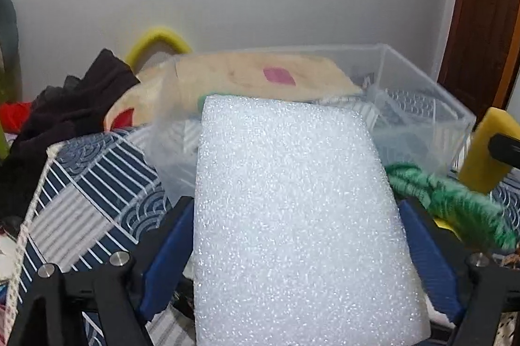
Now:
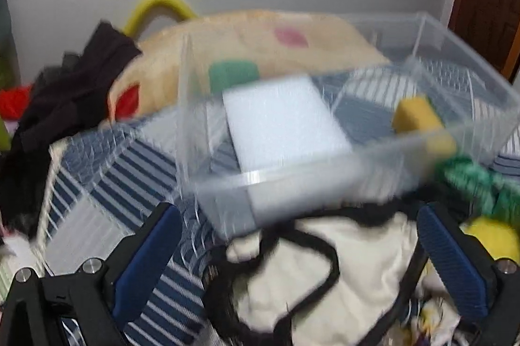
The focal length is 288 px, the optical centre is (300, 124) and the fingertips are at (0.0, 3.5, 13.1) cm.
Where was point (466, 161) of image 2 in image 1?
[409, 167]
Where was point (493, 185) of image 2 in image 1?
[429, 184]
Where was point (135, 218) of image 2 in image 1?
[113, 204]
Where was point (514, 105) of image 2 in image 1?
[461, 118]
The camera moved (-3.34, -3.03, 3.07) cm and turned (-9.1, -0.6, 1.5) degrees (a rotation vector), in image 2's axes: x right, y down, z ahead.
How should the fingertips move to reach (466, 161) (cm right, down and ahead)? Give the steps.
In image 1: (409, 167)
Lens distortion: too large to triangulate
Depth by eye ≈ 18.6 cm
Right of the camera ≈ 12.3 cm
Down from the camera ≈ 2.8 cm
From the fingertips = (right, down, depth) - fingertips = (12.3, 2.8, 18.6) - (0.0, 3.5, 13.1) = (12.3, -0.7, 5.5) cm
Between the fingers? no
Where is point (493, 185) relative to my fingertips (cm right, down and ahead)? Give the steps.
In image 1: (429, 184)
Lens distortion: too large to triangulate
Depth by eye ≈ 15.3 cm
Right of the camera ≈ 12.5 cm
Down from the camera ≈ 4.0 cm
From the fingertips = (right, down, depth) - fingertips = (12.5, 4.0, 15.3) - (0.0, 3.5, 13.1) = (12.5, 0.5, 2.2) cm
Between the fingers? no
